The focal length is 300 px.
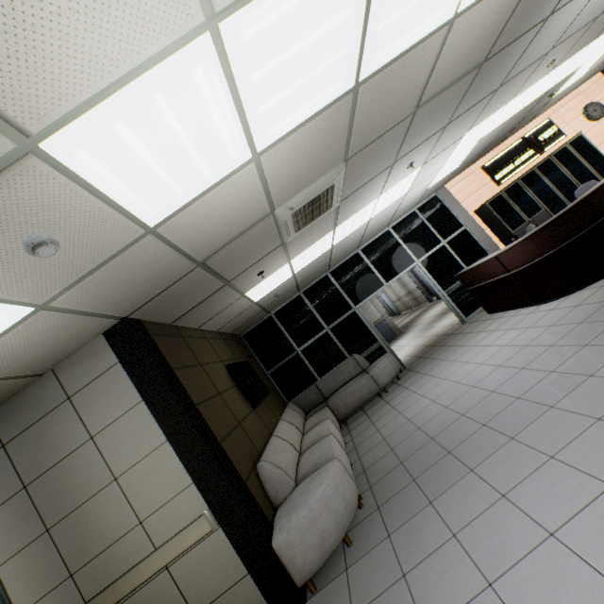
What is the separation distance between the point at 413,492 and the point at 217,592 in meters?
2.13

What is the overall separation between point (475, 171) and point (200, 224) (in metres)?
8.81

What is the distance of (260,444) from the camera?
439 cm

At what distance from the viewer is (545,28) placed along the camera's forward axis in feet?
12.5

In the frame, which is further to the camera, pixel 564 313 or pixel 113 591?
pixel 564 313

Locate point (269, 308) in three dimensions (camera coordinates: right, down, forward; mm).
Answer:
(-822, 155, 7621)

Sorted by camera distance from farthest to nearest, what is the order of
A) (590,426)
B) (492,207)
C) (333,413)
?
(492,207), (333,413), (590,426)

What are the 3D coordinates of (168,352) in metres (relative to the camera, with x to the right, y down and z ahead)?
(-1.63, 0.62, 3.70)

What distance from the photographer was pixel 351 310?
26.8ft

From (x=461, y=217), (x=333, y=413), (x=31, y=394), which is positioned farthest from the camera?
(x=461, y=217)

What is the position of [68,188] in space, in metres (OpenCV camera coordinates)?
(-1.26, -0.61, 1.63)

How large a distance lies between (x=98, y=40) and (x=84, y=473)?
11.9ft

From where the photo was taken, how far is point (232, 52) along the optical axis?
1569 mm

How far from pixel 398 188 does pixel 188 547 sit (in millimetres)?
6111

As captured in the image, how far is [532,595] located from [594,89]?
12740 mm

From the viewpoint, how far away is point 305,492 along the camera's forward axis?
3281mm

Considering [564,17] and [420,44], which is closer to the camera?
[420,44]

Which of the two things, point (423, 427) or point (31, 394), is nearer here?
point (31, 394)

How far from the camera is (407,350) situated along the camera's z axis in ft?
31.7

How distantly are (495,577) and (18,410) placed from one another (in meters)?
4.45

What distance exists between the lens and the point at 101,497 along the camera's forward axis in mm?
3023

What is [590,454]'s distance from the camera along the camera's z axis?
2223 mm

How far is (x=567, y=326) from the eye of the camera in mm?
4160
